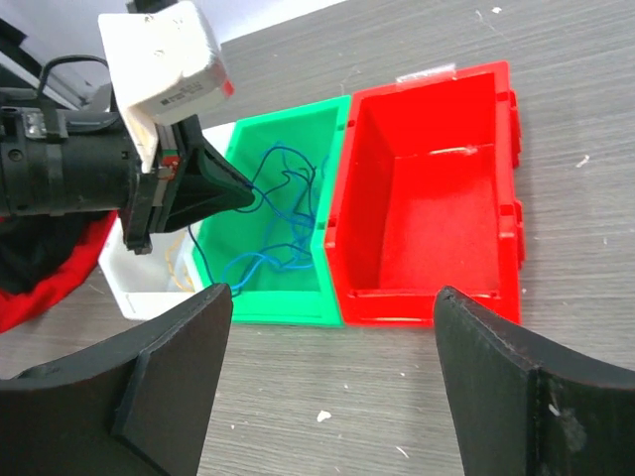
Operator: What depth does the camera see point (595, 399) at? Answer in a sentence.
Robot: Its depth is about 5.4 cm.
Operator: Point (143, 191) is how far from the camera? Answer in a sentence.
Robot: Point (143, 191) sits about 23.9 cm away.
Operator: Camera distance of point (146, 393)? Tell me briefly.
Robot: 8.6 cm or so.
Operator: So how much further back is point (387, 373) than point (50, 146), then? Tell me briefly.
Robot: About 8.8 cm.
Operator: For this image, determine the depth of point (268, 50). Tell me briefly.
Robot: 60.0 cm.
